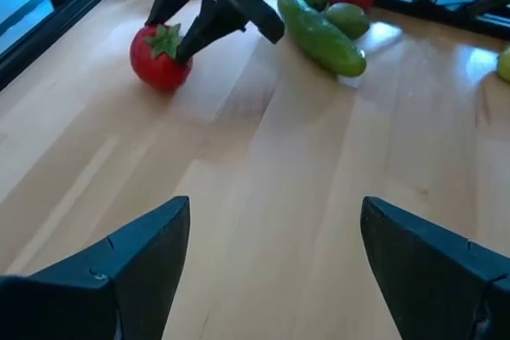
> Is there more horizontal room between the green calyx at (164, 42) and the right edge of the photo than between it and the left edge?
Yes.
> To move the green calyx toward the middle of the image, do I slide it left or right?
Right.
